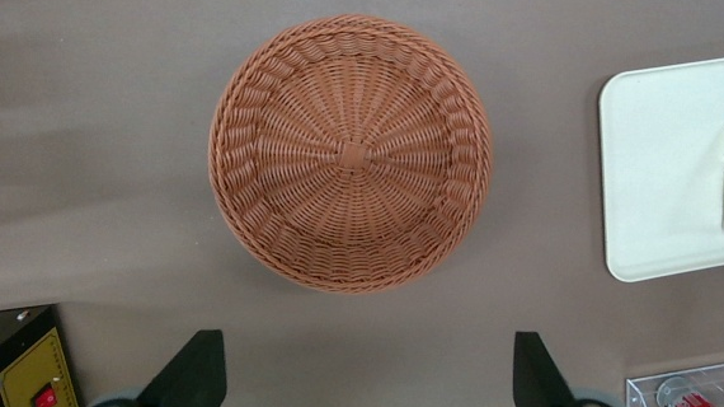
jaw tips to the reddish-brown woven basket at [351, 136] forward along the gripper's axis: 39.5 centimeters
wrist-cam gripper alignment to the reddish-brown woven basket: left: 5.1 centimeters, up: 3.7 centimeters
